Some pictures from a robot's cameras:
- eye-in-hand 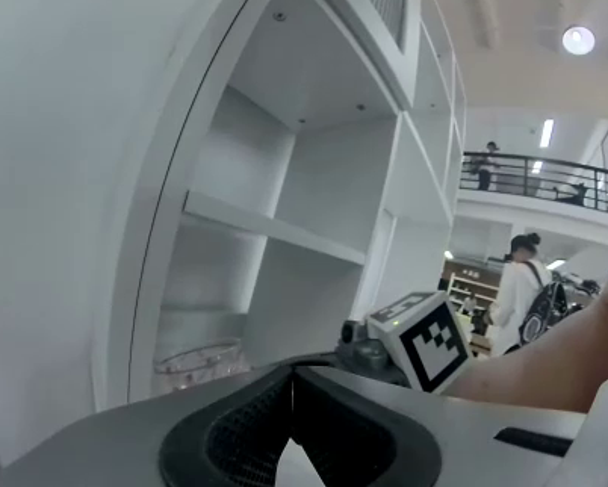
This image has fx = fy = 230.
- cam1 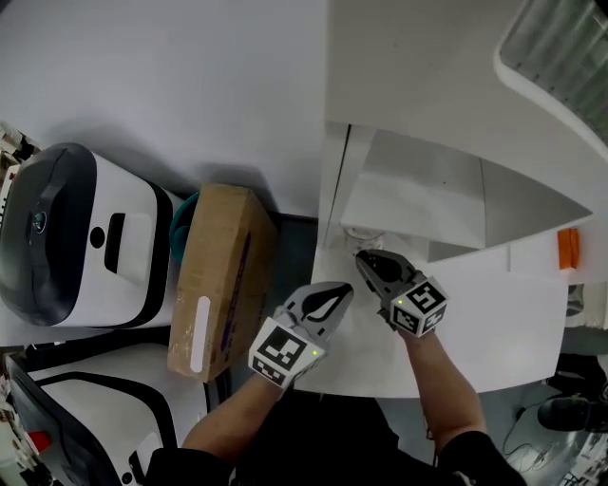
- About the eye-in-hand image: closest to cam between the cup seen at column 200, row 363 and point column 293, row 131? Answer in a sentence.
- The cup seen at column 200, row 363 is in front.
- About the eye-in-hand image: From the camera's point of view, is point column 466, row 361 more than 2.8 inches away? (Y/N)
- Y
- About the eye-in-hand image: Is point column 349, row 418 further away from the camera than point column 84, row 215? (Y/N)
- N
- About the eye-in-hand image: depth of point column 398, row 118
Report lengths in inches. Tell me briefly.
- 13.0 inches.
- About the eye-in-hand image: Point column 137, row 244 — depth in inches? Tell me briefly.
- About 4.4 inches from the camera.
